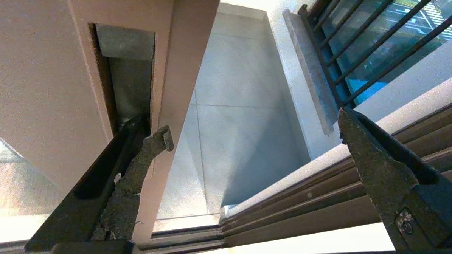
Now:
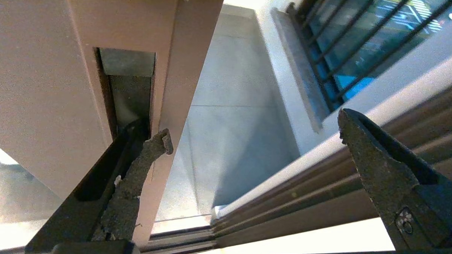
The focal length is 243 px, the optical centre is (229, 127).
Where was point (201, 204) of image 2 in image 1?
[210, 203]
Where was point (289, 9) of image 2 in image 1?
[302, 11]
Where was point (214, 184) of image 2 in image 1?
[223, 183]
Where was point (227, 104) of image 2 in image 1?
[237, 105]
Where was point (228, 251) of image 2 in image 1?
[237, 250]
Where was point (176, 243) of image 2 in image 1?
[185, 241]
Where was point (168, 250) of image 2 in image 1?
[175, 248]
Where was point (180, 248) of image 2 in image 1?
[187, 246]
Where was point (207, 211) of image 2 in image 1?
[216, 210]
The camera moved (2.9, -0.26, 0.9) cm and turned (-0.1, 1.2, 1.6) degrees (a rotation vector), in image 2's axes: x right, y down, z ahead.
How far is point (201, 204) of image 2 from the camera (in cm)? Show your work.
Match in image 1: (210, 203)
Lens distortion: small
Without the rotation = (210, 203) rotated by (0.1, -1.2, -1.6) degrees = (207, 203)
Disparity in x = 207 - 201 = 6 px, too small to triangulate
Estimated depth ≈ 128.1 cm
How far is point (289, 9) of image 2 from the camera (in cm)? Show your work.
Match in image 1: (302, 11)
Lens distortion: small
Without the rotation = (302, 11) rotated by (0.1, -1.2, -1.6) degrees = (293, 9)
Disparity in x = 293 - 289 = 4 px, too small to triangulate
Estimated depth ≈ 188.1 cm
